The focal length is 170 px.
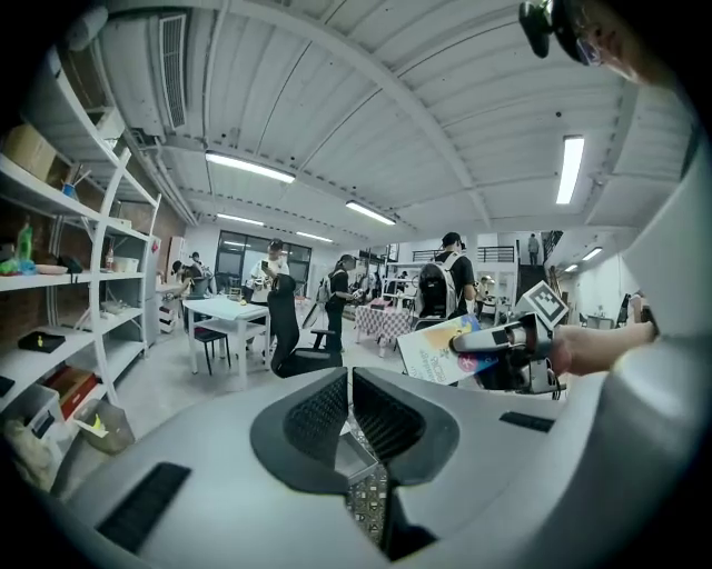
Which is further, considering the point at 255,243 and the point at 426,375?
the point at 255,243

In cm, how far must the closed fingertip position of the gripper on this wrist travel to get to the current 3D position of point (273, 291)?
121.3

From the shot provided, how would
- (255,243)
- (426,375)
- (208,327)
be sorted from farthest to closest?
(255,243), (208,327), (426,375)

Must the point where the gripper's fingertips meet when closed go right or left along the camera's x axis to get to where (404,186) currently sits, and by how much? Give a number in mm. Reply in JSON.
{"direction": "right", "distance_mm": 893}

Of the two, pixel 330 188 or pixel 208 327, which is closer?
pixel 208 327

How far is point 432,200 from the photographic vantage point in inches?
107.79

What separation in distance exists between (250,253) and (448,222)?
18.879 ft

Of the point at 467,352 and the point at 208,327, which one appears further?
the point at 208,327

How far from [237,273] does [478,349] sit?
6044mm

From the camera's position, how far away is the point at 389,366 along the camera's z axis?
7.714 feet

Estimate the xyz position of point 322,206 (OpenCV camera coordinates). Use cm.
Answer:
(-67.9, -182.0, 362.1)

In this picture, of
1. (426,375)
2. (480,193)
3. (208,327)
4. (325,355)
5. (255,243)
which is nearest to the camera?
(426,375)

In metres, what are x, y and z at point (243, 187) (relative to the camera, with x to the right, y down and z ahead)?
(-2.200, -1.989, 2.769)

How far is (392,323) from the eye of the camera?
2.692m

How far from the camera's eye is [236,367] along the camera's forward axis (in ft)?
5.538

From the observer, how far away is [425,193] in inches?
104.27

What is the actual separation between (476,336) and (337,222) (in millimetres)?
4861

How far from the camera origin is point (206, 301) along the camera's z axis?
1.522 m

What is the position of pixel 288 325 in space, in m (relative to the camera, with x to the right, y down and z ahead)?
(-0.511, 0.328, 1.296)

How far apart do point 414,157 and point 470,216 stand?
6.940ft

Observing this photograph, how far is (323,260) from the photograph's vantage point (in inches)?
212.79

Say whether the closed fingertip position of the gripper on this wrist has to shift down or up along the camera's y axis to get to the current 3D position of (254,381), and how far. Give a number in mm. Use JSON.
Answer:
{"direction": "down", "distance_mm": 999}

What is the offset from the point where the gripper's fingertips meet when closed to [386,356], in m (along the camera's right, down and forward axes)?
(0.595, 1.180, 2.615)

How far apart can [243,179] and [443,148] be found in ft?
10.643

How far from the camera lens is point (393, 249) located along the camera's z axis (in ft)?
18.386

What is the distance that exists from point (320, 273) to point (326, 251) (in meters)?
0.753

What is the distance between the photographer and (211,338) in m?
1.478
